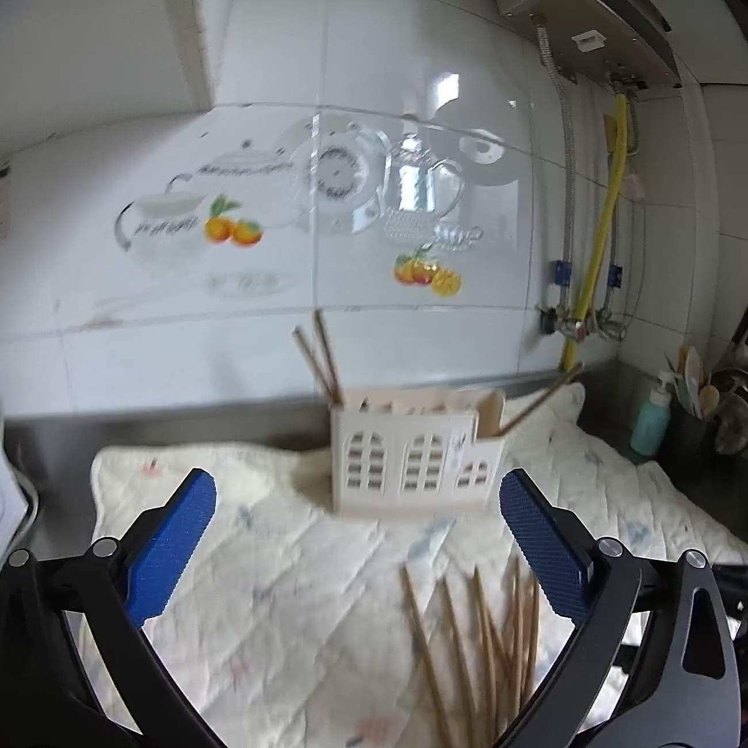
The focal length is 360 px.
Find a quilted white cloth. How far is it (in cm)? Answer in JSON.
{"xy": [282, 632], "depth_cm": 23.7}
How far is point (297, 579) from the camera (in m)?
0.297
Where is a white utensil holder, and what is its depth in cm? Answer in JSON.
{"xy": [410, 453], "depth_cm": 35.5}
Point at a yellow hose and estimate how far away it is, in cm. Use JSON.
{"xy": [621, 144], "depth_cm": 35.8}
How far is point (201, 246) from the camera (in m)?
0.346
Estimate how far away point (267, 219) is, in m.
0.359
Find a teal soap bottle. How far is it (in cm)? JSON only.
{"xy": [653, 419], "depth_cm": 47.3}
